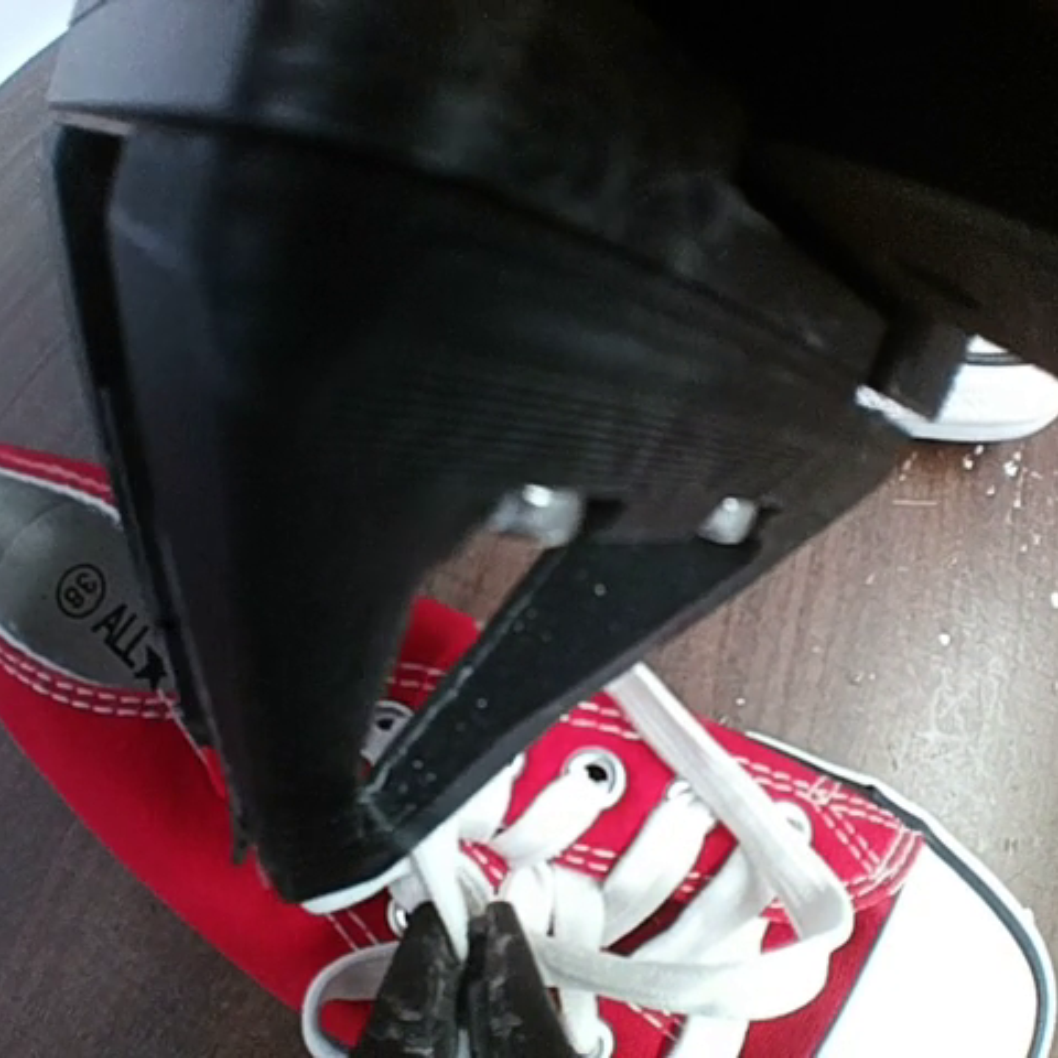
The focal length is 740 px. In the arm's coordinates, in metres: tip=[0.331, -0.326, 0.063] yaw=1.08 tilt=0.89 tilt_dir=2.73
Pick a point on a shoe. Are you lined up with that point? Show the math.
Shoe: at (724, 893)
Going straight down, the gripper lands at: (488, 921)
Error right in the image ≈ 0.038 m
Error up in the image ≈ 0.005 m
Image right, in the arm's axes = (cos(yaw), sin(yaw)) = (cos(1.08), sin(1.08)) = (0.471, 0.882)
Image up, in the arm's axes = (-sin(yaw), cos(yaw)) = (-0.882, 0.471)
Move = error right × image right + error up × image up = 0.038 × (0.471, 0.882) + 0.005 × (-0.882, 0.471) = (0.013, 0.036) m
Target = tip + move = (0.331, -0.326) + (0.013, 0.036) = (0.344, -0.290) m
Distance to move = √(0.013² + 0.036²) = 0.038 m
Lined up (within 0.02 m)? 0.038 ≥ 0.02, so no
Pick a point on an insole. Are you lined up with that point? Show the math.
Insole: at (36, 552)
Going straight down, the gripper lands at: (488, 921)
Error right in the image ≈ -0.104 m
Error up in the image ≈ 0.076 m
Image right, in the arm's axes = (cos(yaw), sin(yaw)) = (cos(1.08), sin(1.08)) = (0.471, 0.882)
Image up, in the arm's axes = (-sin(yaw), cos(yaw)) = (-0.882, 0.471)
Move = error right × image right + error up × image up = -0.104 × (0.471, 0.882) + 0.076 × (-0.882, 0.471) = (-0.116, -0.056) m
Target = tip + move = (0.331, -0.326) + (-0.116, -0.056) = (0.215, -0.382) m
Distance to move = √((-0.116)² + (-0.056)²) = 0.129 m
Lined up (within 0.02 m)? 0.129 ≥ 0.02, so no
